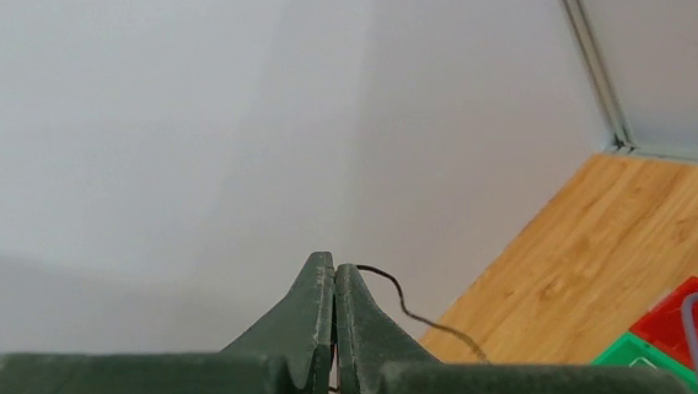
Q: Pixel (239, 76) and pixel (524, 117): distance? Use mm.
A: 570 mm
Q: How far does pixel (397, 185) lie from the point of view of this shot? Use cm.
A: 92.7 cm
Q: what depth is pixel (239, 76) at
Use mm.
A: 762 mm
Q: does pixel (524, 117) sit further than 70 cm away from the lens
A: yes
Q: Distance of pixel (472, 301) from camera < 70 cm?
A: no
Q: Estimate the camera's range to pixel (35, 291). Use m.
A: 0.680 m
